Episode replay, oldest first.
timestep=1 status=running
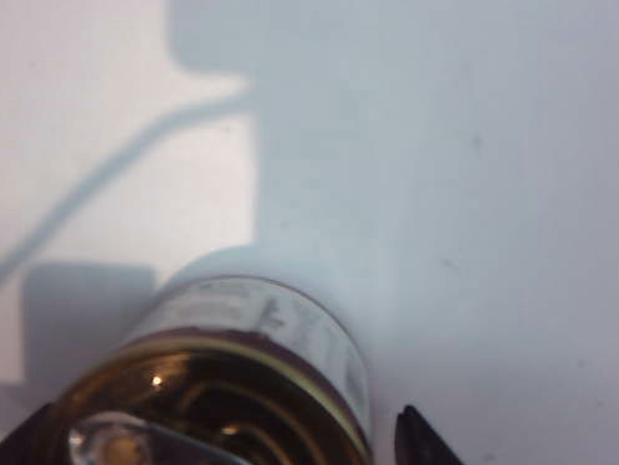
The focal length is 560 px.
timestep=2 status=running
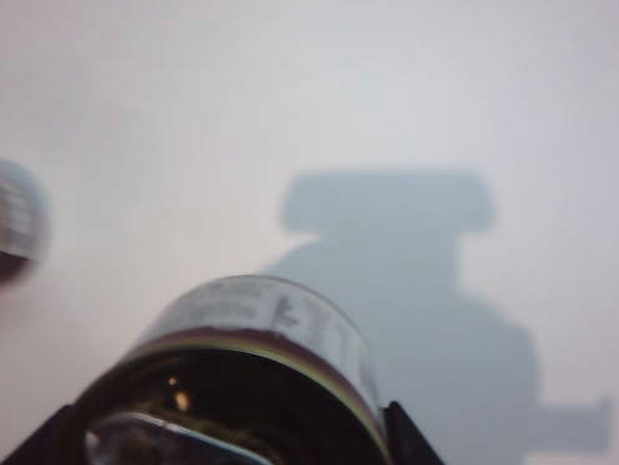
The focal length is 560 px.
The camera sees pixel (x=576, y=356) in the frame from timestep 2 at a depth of 23 centimetres.
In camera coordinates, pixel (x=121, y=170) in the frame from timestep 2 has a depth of 25 centimetres.
